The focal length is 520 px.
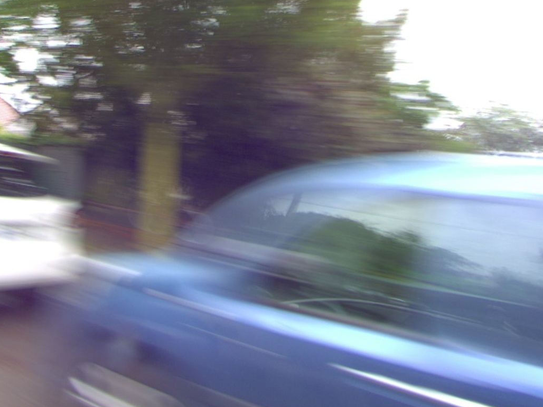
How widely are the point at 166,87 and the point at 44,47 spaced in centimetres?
455

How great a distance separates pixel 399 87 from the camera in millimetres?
9518

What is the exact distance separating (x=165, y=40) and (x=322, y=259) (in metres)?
3.42

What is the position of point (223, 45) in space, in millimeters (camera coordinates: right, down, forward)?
(-543, -1704, 5735)

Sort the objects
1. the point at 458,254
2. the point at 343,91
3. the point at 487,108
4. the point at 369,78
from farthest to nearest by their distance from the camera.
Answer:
the point at 487,108 → the point at 369,78 → the point at 343,91 → the point at 458,254

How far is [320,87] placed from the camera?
7.61 meters

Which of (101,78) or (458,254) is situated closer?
(458,254)

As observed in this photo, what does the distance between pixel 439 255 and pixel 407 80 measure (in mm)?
7738

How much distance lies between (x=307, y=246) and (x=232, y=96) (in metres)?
6.39

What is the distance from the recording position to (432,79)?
8842 millimetres

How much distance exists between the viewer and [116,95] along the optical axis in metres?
9.77

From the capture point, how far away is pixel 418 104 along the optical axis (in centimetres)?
881

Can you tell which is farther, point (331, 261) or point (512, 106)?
point (512, 106)

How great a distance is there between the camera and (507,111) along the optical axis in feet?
100

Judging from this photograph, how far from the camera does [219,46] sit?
5.75m

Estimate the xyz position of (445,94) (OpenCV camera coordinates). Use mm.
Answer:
(3078, -1888, 9529)

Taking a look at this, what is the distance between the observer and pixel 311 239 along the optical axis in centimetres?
376

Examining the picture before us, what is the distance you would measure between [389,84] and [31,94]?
309 inches

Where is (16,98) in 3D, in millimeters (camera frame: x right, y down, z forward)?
(-5865, -2303, 11408)

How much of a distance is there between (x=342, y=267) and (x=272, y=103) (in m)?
6.40

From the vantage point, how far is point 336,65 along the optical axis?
25.5ft

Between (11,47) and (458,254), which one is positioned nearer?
(458,254)

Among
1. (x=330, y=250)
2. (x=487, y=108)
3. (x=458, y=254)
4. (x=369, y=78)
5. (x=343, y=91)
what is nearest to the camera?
(x=458, y=254)
